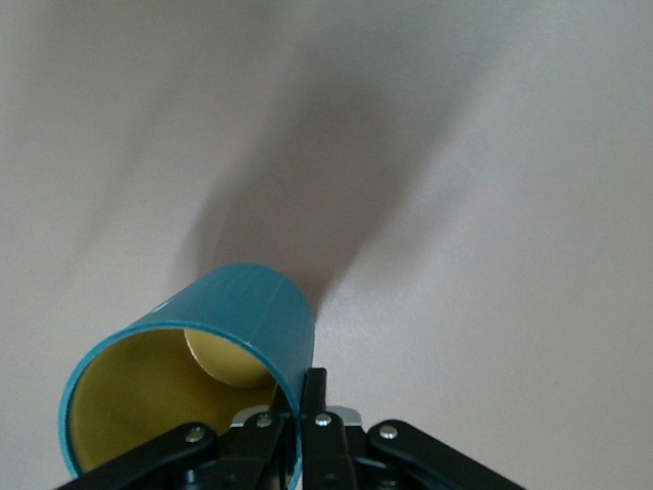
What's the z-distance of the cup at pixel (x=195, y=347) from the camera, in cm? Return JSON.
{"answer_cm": 21.1}

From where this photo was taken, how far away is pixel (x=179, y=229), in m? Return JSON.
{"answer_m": 0.232}

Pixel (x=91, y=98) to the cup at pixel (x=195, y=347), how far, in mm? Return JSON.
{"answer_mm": 152}

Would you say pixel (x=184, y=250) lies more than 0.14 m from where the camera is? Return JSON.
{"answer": true}

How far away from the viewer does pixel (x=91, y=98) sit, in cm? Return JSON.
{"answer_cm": 22.1}

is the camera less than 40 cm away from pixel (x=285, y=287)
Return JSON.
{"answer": true}

